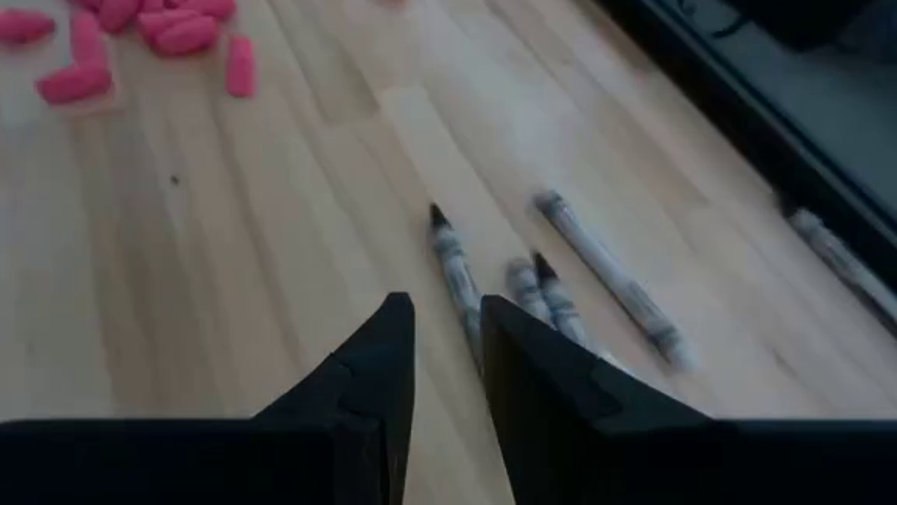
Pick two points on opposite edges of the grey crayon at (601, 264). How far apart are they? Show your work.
Real size: about 8.1 cm
Opposite edges: (539, 193), (691, 367)
Apparent size = sqrt((691 - 539)^2 + (367 - 193)^2) = 231 px
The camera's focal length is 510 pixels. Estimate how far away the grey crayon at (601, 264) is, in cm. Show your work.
Distance = focal length * real size / apparent size = 510 * 8.1 / 231 = 17.9 cm
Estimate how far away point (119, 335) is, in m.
0.15
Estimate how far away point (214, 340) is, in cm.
15.3
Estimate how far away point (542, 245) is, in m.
0.19
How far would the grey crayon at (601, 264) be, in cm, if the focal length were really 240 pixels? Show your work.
Distance = focal length * real size / apparent size = 240 * 8.1 / 231 = 8.4 cm
